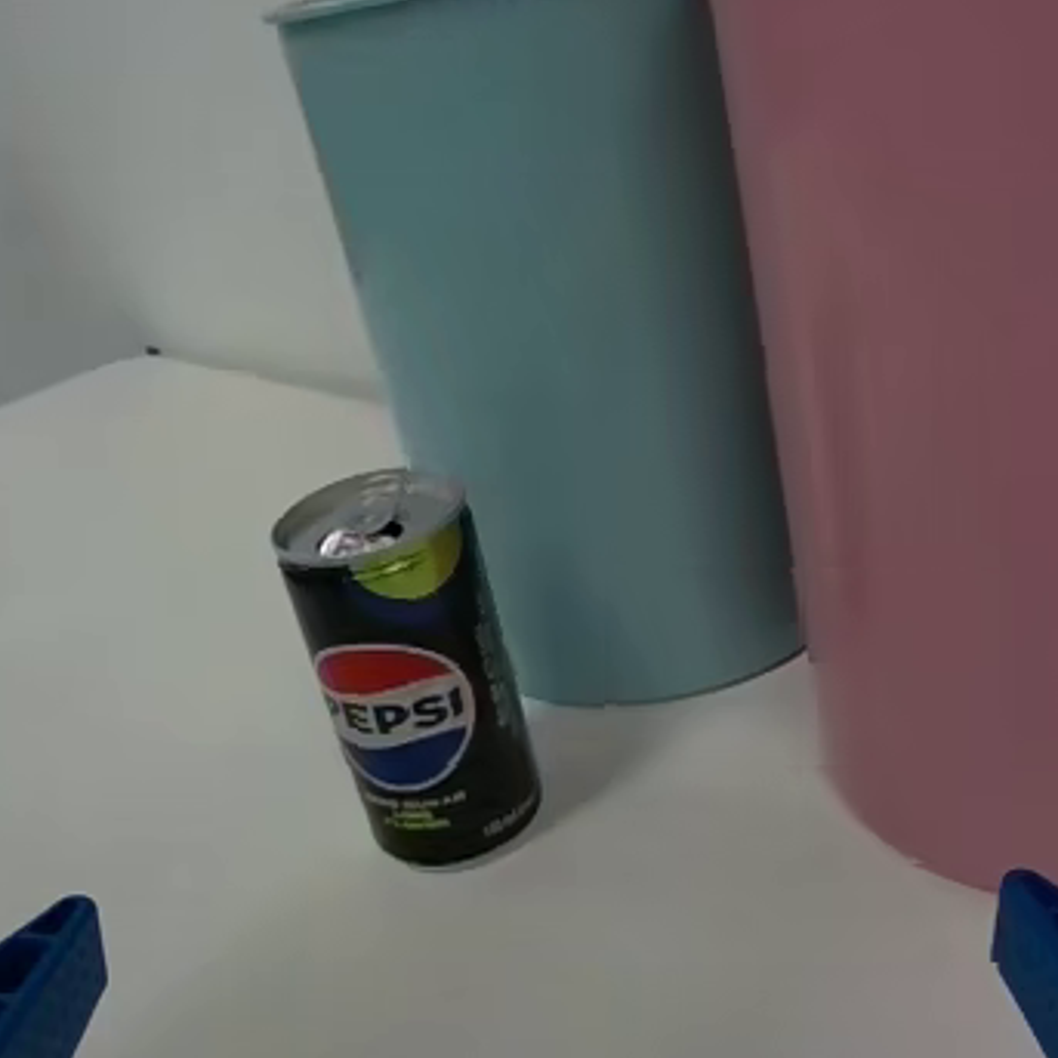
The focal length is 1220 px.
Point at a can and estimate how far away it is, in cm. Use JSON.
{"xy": [399, 618], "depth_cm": 30.7}
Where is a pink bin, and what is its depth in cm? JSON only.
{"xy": [1019, 214], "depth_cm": 21.0}
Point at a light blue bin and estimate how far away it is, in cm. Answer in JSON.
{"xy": [538, 214], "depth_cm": 32.1}
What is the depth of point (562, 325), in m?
0.336
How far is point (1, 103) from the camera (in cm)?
91.8
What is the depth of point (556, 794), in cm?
36.7
